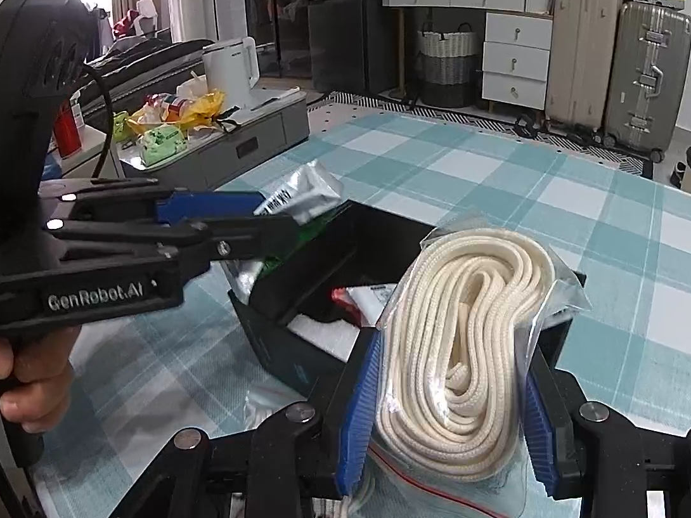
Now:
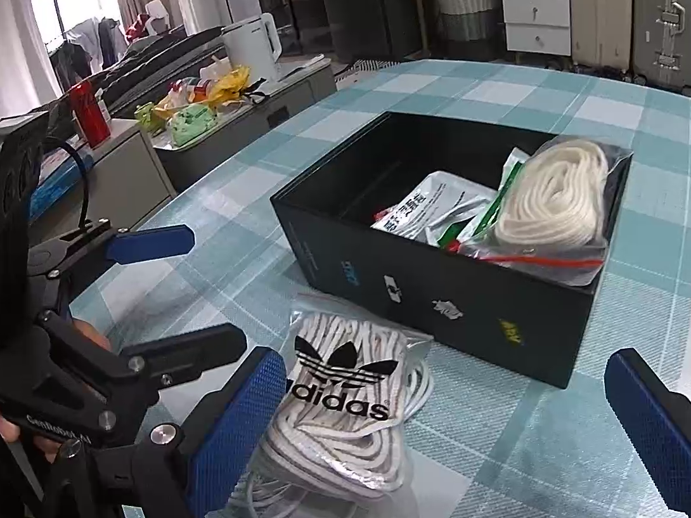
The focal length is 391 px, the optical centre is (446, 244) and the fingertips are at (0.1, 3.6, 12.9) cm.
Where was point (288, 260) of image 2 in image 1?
[243, 338]
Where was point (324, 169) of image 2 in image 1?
[273, 273]
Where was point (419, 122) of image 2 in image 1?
[376, 216]
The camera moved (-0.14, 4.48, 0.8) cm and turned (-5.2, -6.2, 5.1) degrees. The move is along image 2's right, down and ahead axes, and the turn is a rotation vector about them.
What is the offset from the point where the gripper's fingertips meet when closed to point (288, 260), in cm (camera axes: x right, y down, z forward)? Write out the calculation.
In image 1: (243, 338)
Lens distortion: too large to triangulate
Depth by eye ~ 27.5 cm
Right of the camera ~ -11.8 cm
Down from the camera ~ 1.2 cm
From the fingertips = (right, down, depth) - fingertips = (-11.8, 1.2, 27.5) - (0.1, 3.6, 12.9) = (-11.9, -2.4, 14.6) cm
Between the fingers? no
